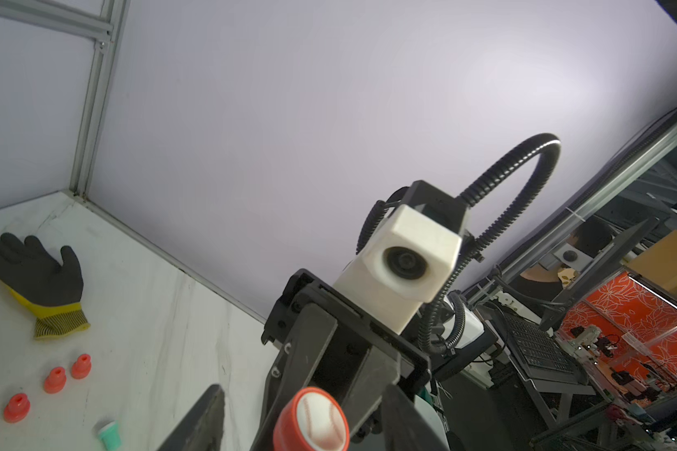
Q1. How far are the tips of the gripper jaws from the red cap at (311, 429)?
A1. about 17mm

